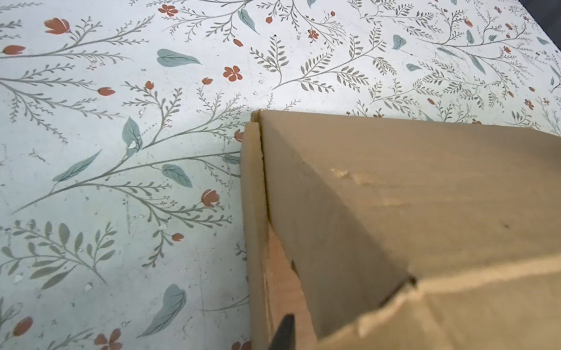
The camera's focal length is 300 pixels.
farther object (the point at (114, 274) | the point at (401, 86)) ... the point at (401, 86)
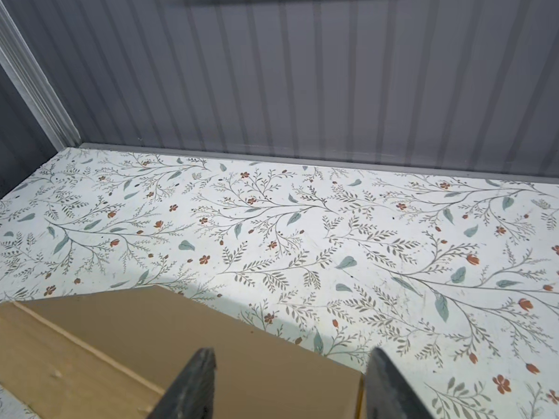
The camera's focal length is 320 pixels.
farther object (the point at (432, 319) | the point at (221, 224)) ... the point at (221, 224)
